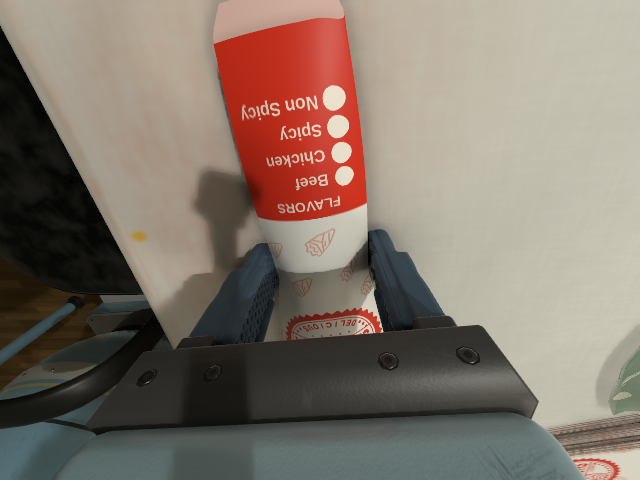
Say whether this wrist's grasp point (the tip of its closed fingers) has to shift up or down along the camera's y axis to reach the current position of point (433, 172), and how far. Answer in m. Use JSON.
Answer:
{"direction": "up", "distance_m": 0.046}

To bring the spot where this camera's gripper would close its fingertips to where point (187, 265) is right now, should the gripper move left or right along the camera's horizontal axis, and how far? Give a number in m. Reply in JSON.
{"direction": "left", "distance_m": 0.089}

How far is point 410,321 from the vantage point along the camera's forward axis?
7.8 cm

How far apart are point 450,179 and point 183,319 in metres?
0.204

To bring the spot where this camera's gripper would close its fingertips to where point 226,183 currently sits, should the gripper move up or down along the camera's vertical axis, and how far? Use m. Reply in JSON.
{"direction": "up", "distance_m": 0.042}

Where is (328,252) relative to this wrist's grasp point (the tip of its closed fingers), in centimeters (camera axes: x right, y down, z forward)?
(0.3, -0.4, -2.9)

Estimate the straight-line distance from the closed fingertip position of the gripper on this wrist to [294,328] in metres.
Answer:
0.054

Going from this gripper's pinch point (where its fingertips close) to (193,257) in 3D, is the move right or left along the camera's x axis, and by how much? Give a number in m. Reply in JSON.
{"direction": "left", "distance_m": 0.084}

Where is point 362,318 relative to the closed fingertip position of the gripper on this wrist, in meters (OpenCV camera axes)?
(0.027, 0.041, 0.005)

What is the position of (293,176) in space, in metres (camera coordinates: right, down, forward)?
(-0.012, -0.029, 0.108)

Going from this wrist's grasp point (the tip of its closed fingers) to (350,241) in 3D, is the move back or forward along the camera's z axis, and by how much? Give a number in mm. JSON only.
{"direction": "back", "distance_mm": 25}

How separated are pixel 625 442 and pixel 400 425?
33.9 cm

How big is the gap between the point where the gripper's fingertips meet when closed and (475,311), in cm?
11.8

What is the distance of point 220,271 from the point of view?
16.1cm

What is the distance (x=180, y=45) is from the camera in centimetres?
10.7

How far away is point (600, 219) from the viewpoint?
13.7 centimetres

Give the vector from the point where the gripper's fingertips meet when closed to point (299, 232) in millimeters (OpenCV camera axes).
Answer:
(-11, -14, -33)

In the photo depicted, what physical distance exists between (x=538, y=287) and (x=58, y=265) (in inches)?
29.07

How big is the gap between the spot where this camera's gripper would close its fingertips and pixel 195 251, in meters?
0.081

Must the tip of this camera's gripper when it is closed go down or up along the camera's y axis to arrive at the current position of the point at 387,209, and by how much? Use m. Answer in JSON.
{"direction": "up", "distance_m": 0.028}
